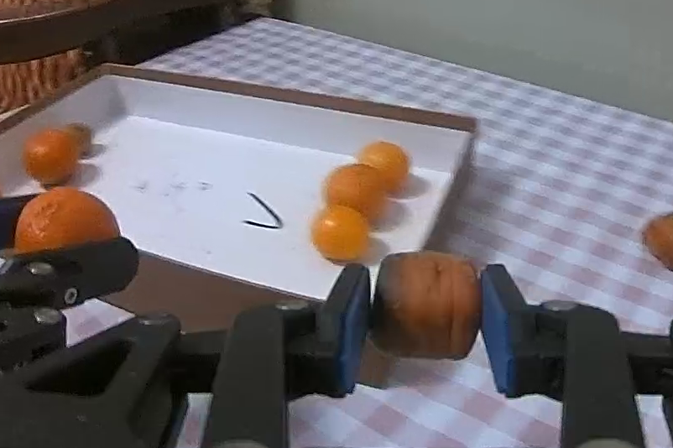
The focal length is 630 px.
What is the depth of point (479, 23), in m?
0.68
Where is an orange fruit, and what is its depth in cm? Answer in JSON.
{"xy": [55, 218], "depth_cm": 18.2}
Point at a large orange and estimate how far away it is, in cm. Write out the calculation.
Location: (358, 188)
Opposite edges: (326, 177), (386, 199)
Span in pixels = √((386 - 326)² + (199 - 177)²) = 64 px
Actual span ≈ 3.8 cm
Distance from the camera = focal length · actual span / span in pixels = 630 · 3.8 / 64 = 37.4 cm
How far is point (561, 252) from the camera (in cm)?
36.5
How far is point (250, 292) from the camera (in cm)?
25.5
